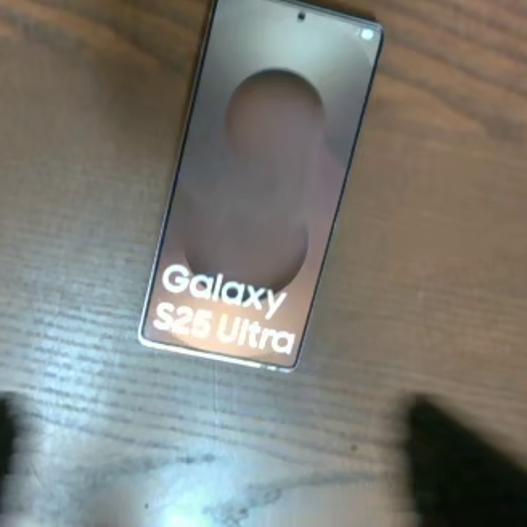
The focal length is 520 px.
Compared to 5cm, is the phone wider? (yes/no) yes
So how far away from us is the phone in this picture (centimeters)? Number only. 22.4
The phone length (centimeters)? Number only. 16.2
